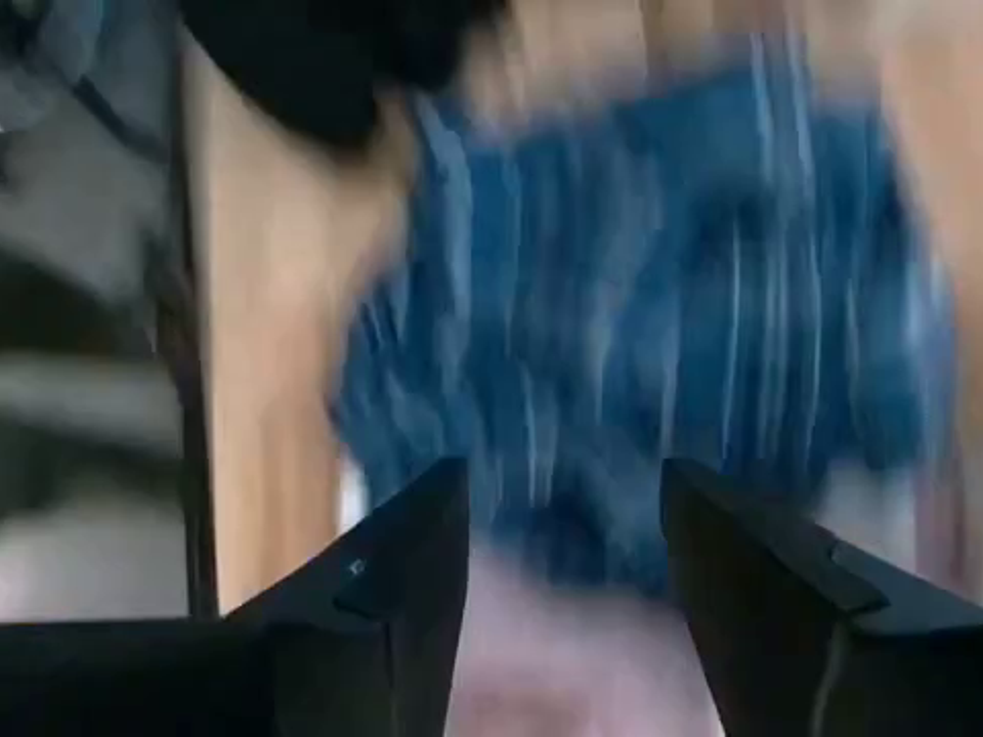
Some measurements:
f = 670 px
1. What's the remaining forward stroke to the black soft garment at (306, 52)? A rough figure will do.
14 inches
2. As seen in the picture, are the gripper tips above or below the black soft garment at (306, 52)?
below
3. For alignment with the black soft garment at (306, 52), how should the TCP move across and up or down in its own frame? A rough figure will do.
left 6 inches; up 4 inches
